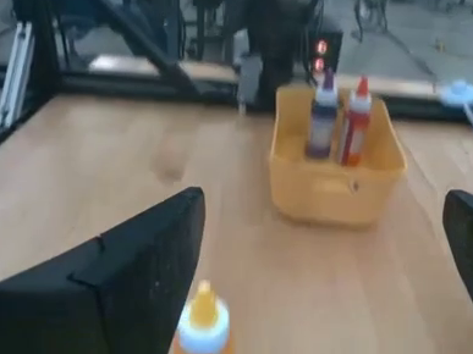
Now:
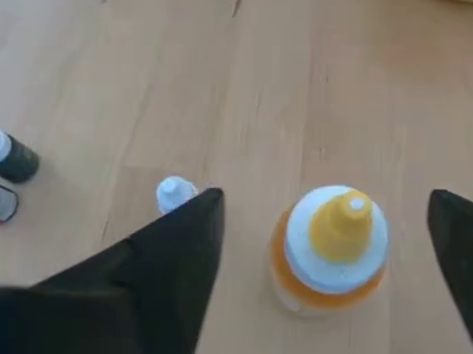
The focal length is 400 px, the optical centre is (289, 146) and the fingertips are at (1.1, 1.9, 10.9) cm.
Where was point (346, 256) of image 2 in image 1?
[207, 322]
